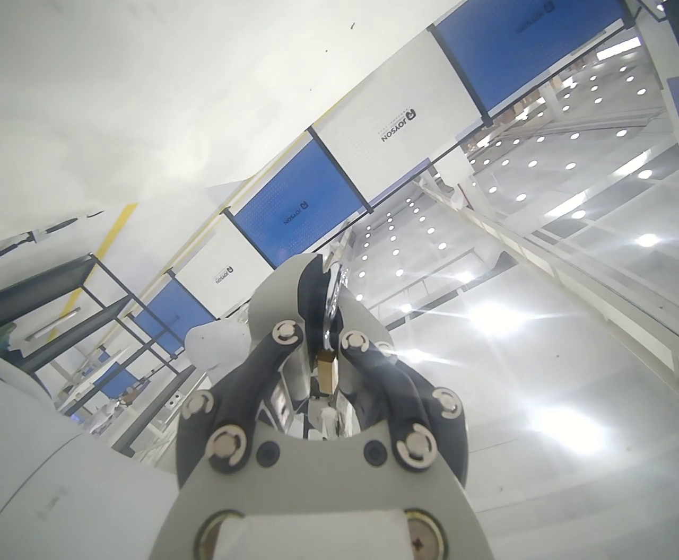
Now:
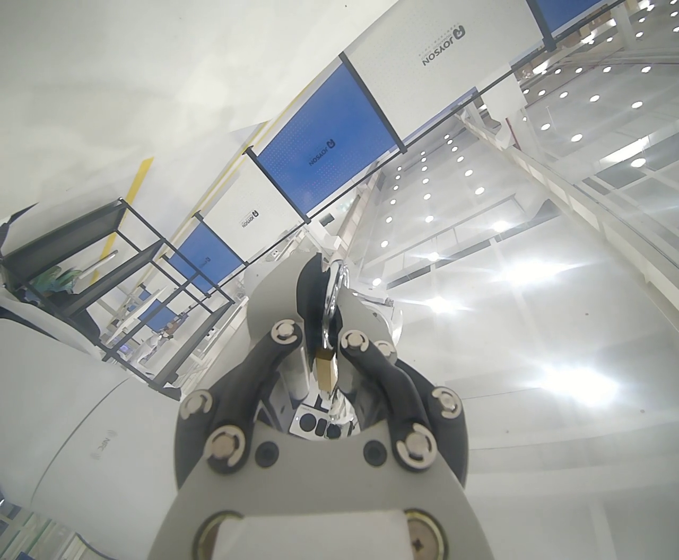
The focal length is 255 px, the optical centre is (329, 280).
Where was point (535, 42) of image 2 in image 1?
[475, 119]
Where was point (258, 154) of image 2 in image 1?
[234, 214]
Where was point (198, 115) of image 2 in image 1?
[182, 169]
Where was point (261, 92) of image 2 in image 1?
[239, 154]
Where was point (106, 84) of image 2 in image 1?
[106, 132]
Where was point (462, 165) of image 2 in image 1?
[425, 224]
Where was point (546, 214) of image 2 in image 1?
[504, 265]
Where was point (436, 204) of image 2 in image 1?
[405, 259]
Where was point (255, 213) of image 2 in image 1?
[230, 269]
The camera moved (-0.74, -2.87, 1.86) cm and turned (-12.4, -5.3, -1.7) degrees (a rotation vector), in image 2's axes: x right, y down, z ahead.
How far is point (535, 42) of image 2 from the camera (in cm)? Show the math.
In image 1: (475, 119)
Lens distortion: too large to triangulate
Estimated depth: about 182.2 cm
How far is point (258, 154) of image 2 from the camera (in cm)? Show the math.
In image 1: (234, 214)
Lens distortion: small
Corrected for the turn = (234, 214) rotated by (12.4, 5.3, 1.7) degrees = (256, 151)
Parallax in y = 151 - 154 = -3 px, too small to triangulate
Estimated depth: about 307.4 cm
